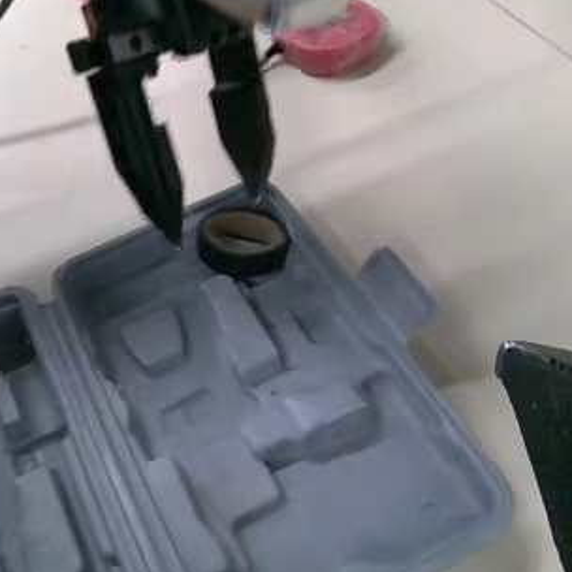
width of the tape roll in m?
0.045 metres

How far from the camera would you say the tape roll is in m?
0.341 metres

